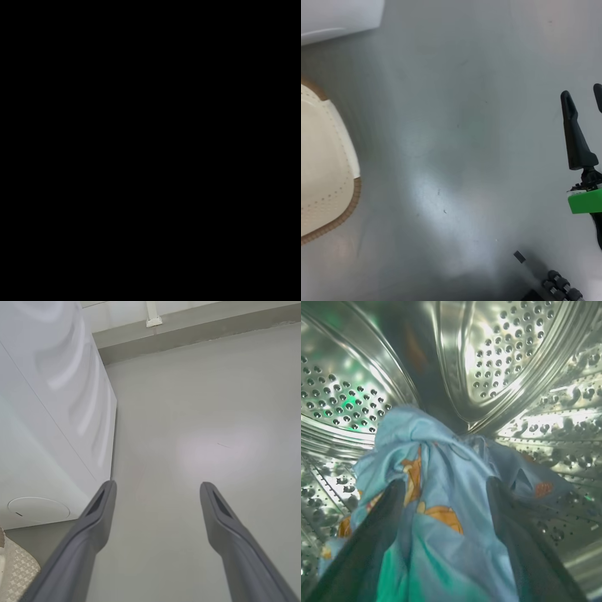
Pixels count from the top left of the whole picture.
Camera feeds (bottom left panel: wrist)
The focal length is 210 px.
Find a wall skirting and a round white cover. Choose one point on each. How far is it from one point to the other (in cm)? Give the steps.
Wall skirting: at (220, 324), depth: about 74.3 cm
Round white cover: at (38, 509), depth: about 36.6 cm
Difference across the image: about 71.9 cm
Depth difference = 74.3 - 36.6 = 37.7 cm
Distance = sqrt(difference across the image^2 + depth difference^2) = sqrt(71.9^2 + 37.7^2) = 81.2 cm
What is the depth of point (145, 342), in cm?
77.0
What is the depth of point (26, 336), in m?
0.246
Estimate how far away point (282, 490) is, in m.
0.372
